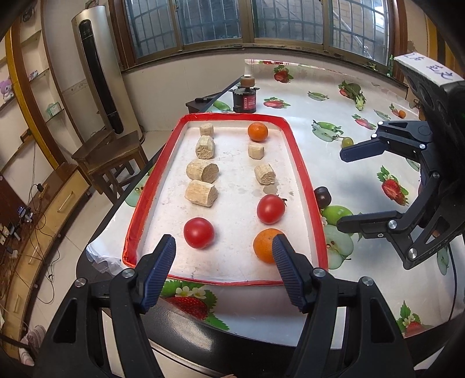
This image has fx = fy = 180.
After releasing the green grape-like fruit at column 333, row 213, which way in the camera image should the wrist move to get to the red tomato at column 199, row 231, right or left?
left
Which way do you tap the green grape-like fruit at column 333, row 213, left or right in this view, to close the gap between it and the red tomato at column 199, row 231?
left
